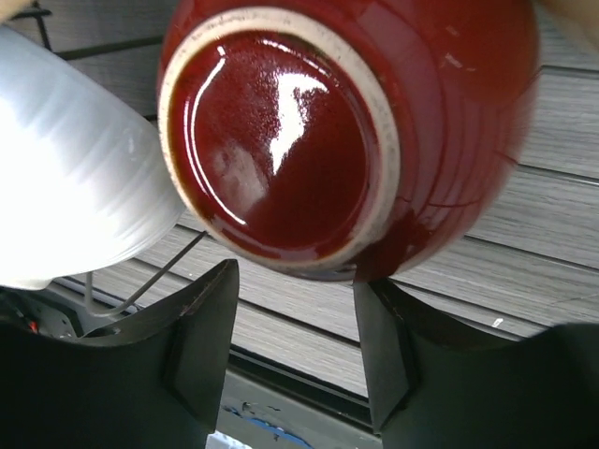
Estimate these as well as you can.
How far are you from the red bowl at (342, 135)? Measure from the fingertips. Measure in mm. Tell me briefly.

It's 89mm.

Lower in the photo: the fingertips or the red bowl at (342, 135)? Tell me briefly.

In the photo, the fingertips appear lower than the red bowl at (342, 135).

